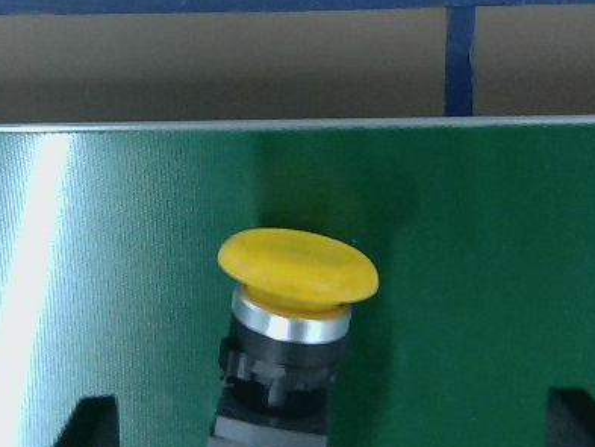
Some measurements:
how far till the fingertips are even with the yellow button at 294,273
0.8 in
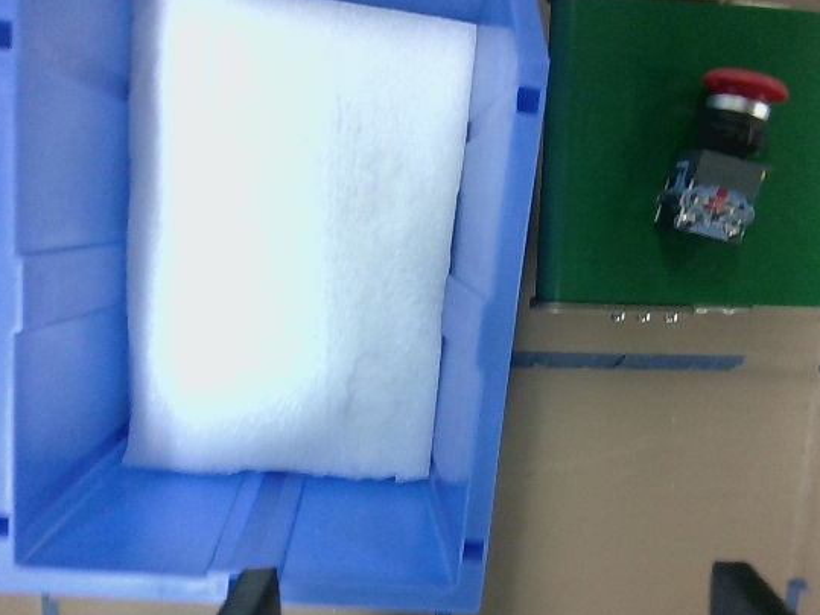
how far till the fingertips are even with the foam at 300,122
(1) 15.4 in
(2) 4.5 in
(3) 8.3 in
(3)
